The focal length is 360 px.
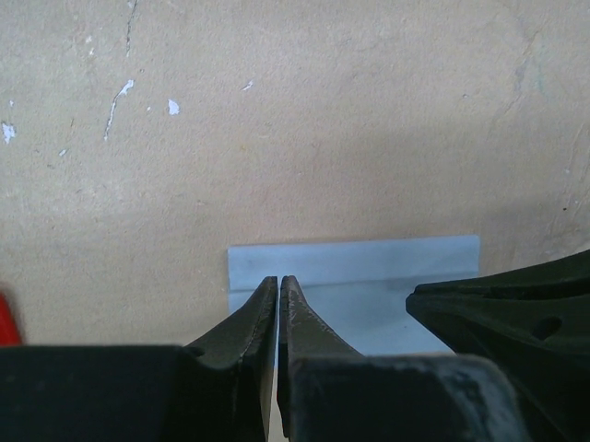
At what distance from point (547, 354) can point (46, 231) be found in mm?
206

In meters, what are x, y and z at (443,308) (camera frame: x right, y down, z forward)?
(0.059, 0.035, 0.147)

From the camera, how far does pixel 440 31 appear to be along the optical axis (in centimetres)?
18.9

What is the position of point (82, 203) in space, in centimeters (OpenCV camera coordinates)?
(-10.1, -0.9, 16.5)

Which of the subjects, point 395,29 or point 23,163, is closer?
point 23,163

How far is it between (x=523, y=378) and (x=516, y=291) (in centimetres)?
3.1

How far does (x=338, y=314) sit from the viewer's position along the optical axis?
19.3 cm

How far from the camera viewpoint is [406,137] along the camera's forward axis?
0.191 meters

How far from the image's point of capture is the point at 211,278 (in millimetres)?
179

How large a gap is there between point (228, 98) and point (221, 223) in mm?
61

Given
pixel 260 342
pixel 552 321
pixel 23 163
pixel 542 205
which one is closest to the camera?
pixel 260 342

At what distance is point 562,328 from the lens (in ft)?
0.311

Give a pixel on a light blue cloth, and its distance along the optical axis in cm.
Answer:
(370, 272), 19.3 cm

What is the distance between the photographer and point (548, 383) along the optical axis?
0.387ft

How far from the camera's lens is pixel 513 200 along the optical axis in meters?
0.206

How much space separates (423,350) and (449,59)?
0.532 feet

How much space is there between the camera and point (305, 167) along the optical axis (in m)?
0.183

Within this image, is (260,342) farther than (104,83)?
No
